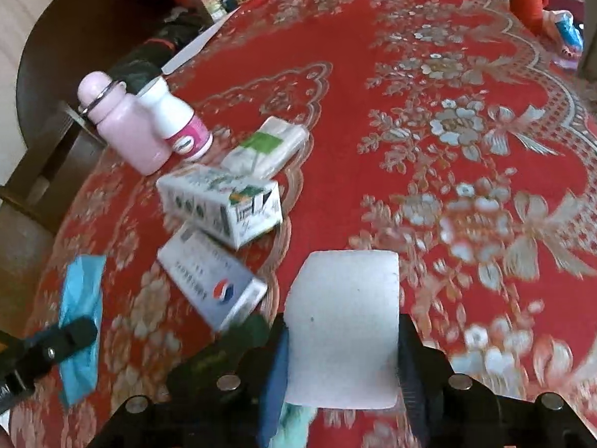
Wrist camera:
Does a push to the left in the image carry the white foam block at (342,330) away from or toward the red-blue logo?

Toward.

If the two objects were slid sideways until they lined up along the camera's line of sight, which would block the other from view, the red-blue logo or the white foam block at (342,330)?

The white foam block.

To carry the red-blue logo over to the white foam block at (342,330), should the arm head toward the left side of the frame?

No.

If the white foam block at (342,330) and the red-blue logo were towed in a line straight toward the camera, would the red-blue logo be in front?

No.

